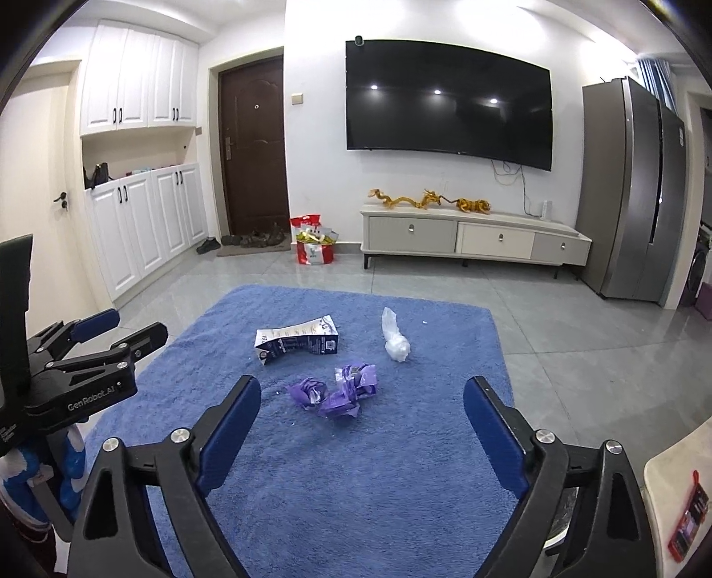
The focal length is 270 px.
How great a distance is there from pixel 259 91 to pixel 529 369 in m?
3.163

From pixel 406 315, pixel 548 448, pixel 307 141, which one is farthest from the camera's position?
pixel 307 141

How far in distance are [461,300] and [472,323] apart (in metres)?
1.093

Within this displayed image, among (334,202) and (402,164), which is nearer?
(402,164)

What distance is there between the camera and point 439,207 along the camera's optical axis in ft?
5.984

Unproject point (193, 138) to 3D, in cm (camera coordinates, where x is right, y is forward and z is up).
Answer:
(-174.6, 206.6, 172.0)

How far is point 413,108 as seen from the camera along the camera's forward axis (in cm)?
150.8

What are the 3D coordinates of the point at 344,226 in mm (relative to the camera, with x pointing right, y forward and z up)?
(-135, 2065, 595)

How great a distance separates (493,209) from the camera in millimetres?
1860

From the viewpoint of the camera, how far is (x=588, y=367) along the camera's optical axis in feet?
3.116

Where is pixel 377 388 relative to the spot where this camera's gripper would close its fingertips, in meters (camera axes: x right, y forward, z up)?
(0.019, 0.216, -0.073)

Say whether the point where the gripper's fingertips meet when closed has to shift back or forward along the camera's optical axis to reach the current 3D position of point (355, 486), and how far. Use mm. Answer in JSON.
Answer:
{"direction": "forward", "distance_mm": 113}

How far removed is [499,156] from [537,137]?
15.26 inches

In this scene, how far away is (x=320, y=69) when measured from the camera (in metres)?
1.444

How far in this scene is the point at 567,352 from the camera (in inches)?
41.74

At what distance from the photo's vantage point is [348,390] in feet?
1.080

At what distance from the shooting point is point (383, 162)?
5.852 ft

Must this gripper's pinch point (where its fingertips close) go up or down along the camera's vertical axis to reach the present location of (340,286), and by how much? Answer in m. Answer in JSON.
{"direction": "up", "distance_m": 0.145}

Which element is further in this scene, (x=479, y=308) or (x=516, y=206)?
(x=516, y=206)

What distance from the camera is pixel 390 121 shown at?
1571 millimetres

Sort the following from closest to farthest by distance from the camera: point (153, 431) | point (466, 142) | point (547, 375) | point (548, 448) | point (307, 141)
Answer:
point (548, 448), point (153, 431), point (547, 375), point (466, 142), point (307, 141)

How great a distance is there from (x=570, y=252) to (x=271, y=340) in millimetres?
2200

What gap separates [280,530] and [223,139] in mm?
3208

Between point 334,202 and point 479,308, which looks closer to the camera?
point 479,308

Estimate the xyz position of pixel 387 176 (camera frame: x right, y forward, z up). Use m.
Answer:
(0.189, 1.831, 0.920)

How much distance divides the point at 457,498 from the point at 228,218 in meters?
3.160

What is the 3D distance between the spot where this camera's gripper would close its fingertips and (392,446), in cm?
20.5
